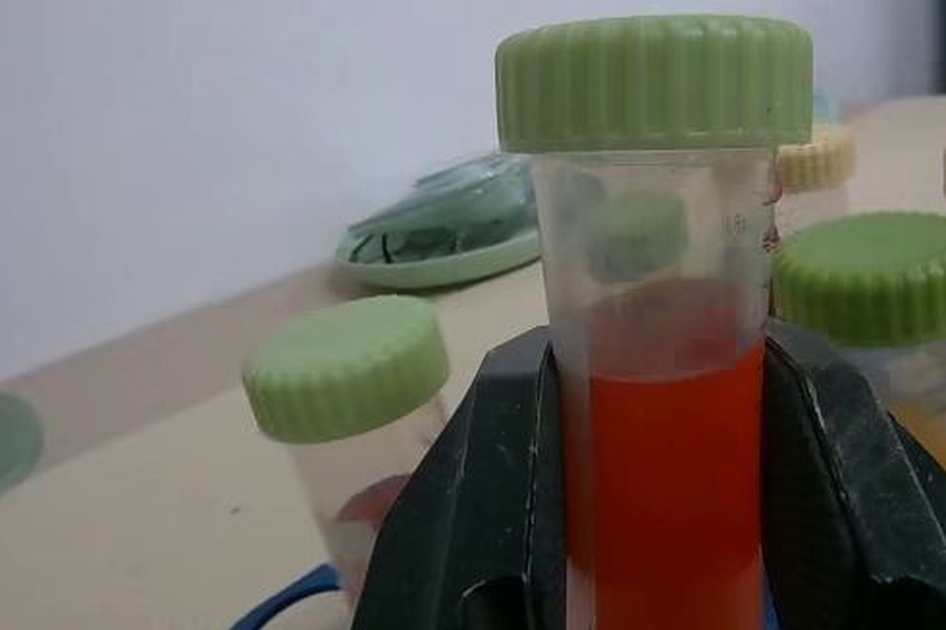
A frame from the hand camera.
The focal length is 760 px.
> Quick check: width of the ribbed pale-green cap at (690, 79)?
about 11 mm
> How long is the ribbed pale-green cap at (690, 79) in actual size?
about 31 mm
